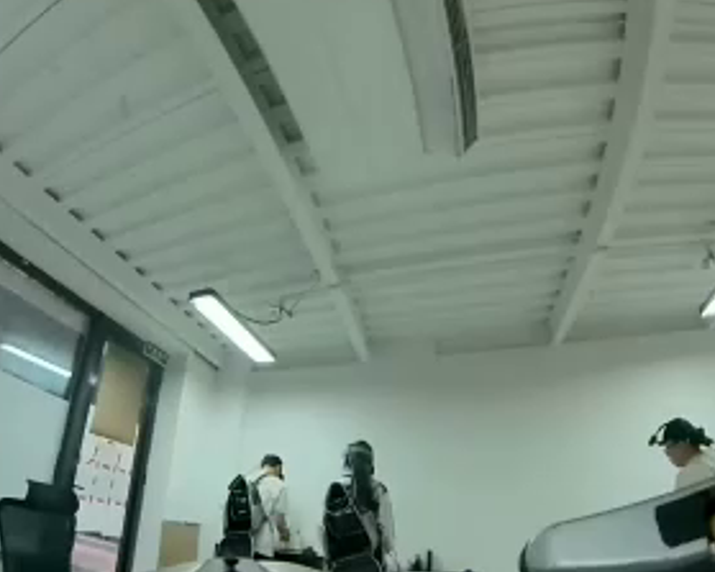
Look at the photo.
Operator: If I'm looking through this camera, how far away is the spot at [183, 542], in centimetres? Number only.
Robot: 261.9
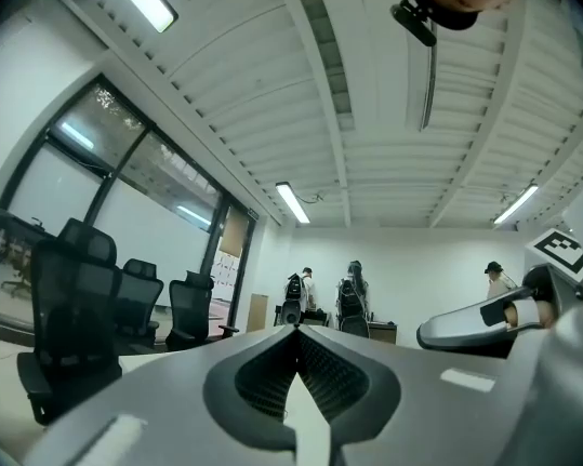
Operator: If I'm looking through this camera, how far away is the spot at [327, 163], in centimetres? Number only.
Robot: 217.9
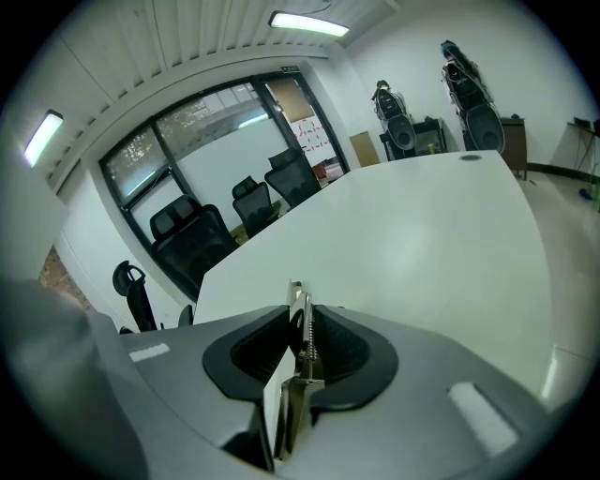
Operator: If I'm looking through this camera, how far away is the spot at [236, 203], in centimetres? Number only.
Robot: 154.3
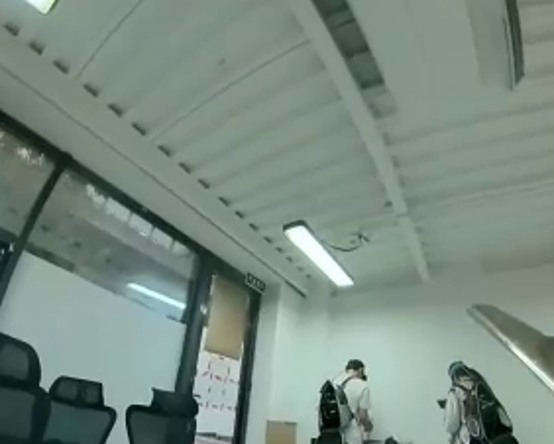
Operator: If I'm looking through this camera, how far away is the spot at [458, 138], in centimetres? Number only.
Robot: 193.5
